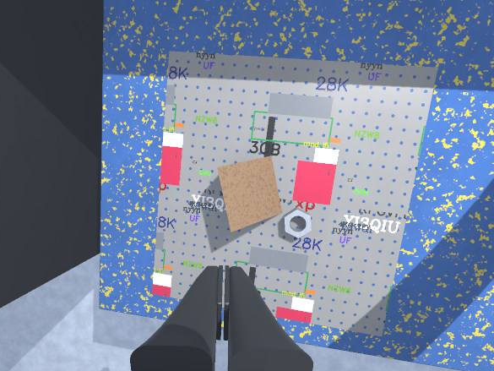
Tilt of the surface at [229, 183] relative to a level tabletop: 49 degrees
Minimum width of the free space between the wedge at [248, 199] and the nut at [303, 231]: 0.5 cm
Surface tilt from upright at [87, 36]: 0 degrees
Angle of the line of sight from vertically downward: 8 degrees
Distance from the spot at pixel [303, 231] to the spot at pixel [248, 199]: 9.9 cm
